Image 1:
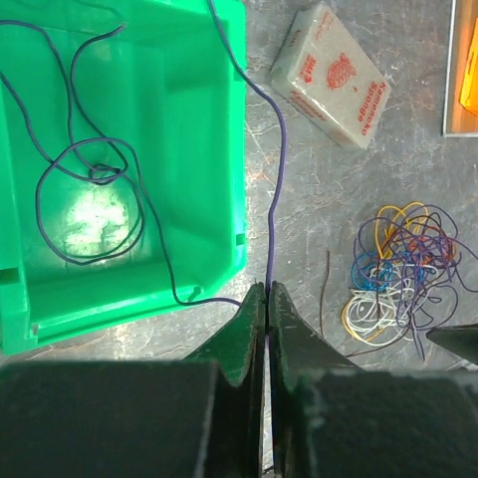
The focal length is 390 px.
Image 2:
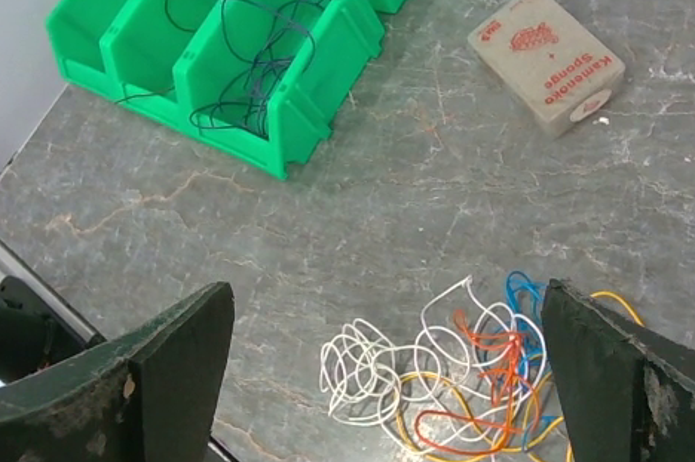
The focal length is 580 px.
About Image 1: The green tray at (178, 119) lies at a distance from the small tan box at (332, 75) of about 13.9cm.
